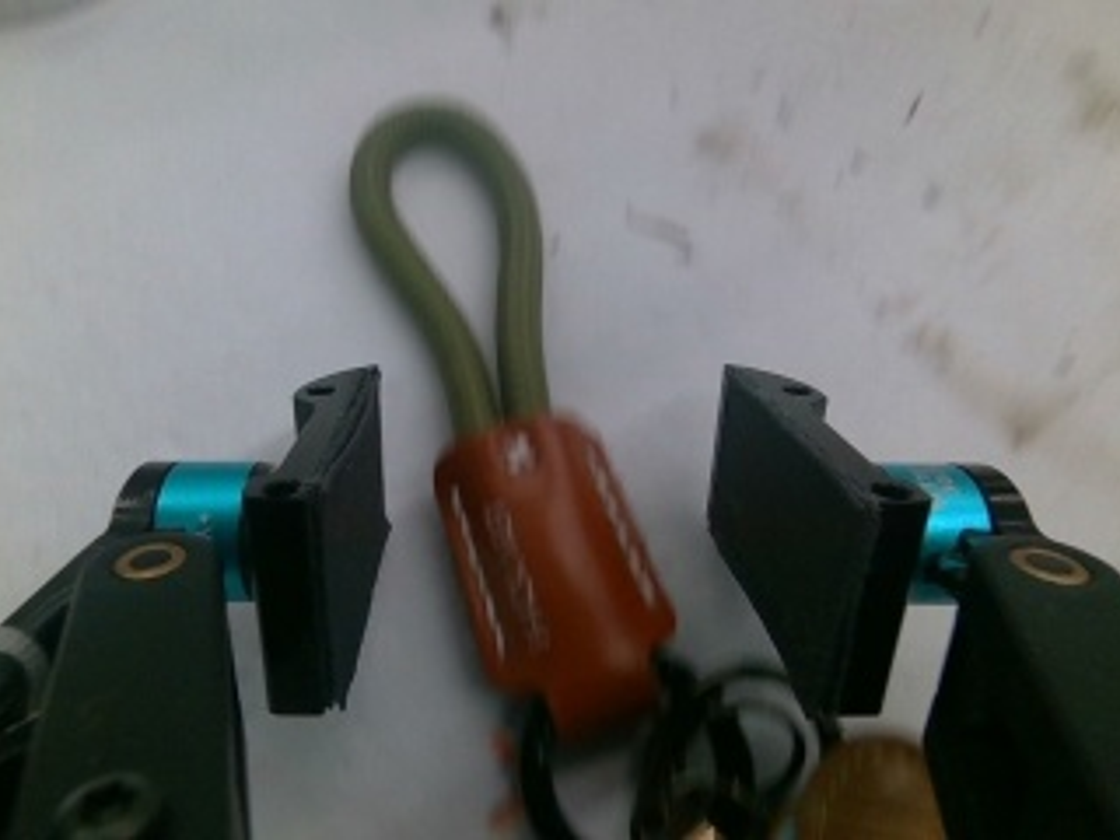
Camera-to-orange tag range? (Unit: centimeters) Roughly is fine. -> ~10 centimeters
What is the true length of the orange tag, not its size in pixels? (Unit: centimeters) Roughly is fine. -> ~4 centimeters
